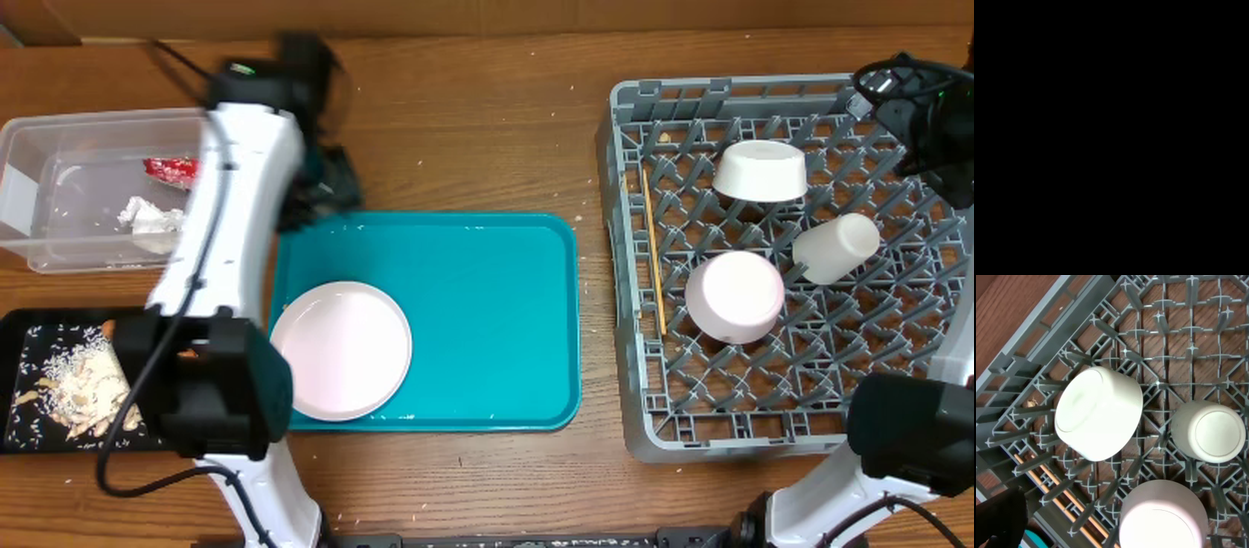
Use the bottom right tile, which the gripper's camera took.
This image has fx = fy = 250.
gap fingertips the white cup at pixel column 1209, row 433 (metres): 0.164
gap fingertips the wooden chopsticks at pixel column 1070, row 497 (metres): 0.322
